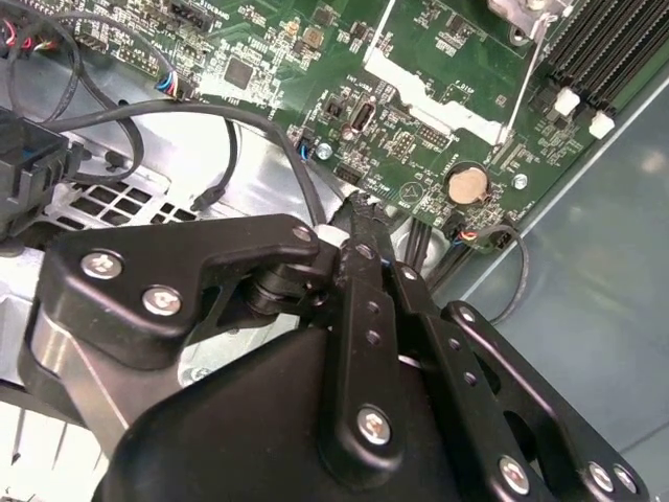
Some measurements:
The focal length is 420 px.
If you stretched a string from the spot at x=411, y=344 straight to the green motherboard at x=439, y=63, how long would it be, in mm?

137 millimeters

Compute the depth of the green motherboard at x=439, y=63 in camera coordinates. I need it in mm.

183 millimeters

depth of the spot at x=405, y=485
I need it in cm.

6.3 centimeters

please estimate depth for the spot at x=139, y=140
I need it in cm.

19.7 centimeters

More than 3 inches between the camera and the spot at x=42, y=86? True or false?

true

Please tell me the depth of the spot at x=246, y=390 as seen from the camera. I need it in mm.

65 millimeters

